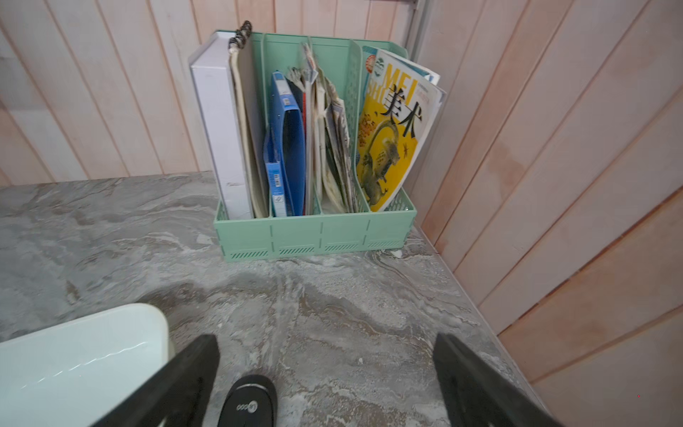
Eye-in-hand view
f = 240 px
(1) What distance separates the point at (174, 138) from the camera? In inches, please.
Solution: 20.3 in
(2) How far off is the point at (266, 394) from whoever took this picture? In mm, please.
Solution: 263 mm
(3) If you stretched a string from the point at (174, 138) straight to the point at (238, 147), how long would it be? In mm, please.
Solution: 278 mm
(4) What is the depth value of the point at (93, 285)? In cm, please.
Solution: 36.7 cm
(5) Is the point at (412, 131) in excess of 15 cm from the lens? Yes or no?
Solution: yes
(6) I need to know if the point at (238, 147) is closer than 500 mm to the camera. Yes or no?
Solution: yes
